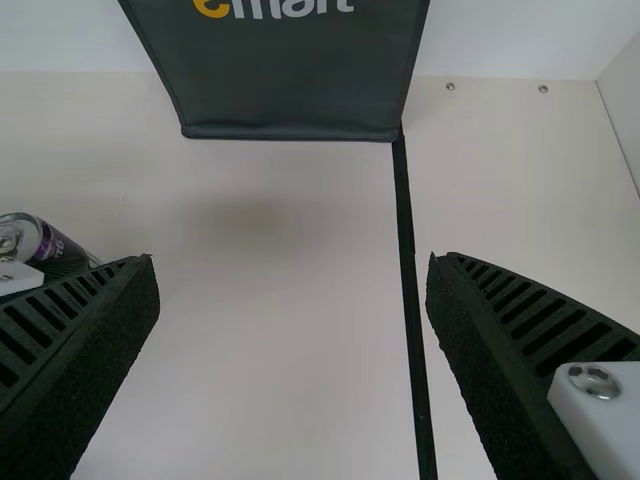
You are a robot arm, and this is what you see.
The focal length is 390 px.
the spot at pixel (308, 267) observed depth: 45.6 cm.
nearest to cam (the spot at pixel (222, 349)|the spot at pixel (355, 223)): The spot at pixel (222, 349).
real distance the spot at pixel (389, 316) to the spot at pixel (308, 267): 10.7 cm.
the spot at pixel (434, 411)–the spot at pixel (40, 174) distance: 55.2 cm.
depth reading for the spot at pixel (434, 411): 39.4 cm.
